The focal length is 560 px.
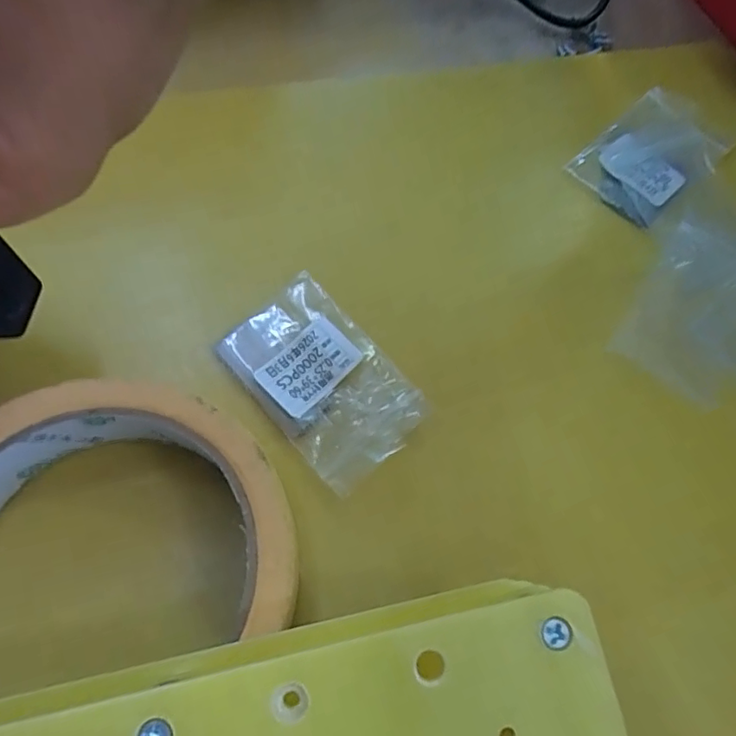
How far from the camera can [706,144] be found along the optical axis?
221mm

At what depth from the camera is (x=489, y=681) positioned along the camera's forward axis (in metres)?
0.10

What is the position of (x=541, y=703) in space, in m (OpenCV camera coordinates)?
(0.030, 0.058, 0.096)

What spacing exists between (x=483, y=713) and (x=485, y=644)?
1.1 cm

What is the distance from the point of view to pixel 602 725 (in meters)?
0.10

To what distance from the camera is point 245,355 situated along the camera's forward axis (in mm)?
176

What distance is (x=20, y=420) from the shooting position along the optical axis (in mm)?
146

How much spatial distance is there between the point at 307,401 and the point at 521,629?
0.307ft

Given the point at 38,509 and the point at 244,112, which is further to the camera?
the point at 244,112

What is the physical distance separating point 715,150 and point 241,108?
0.621 ft

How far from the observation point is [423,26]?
253 millimetres

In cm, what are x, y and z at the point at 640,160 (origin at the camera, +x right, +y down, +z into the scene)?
(10.4, -7.9, 21.5)

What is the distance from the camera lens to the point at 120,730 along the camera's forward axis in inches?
3.50

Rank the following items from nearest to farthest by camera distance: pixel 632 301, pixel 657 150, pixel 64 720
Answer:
pixel 64 720, pixel 632 301, pixel 657 150

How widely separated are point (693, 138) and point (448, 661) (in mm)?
219

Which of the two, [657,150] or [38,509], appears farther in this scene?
[657,150]

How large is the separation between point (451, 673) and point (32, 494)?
12.8 cm

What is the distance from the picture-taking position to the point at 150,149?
0.23m

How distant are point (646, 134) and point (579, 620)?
0.20 meters

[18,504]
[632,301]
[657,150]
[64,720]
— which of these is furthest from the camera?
[657,150]

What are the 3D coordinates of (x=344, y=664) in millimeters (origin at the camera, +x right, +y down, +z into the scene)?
(-4, 50, 95)

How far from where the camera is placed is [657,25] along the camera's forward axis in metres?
0.27

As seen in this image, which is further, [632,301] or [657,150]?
[657,150]
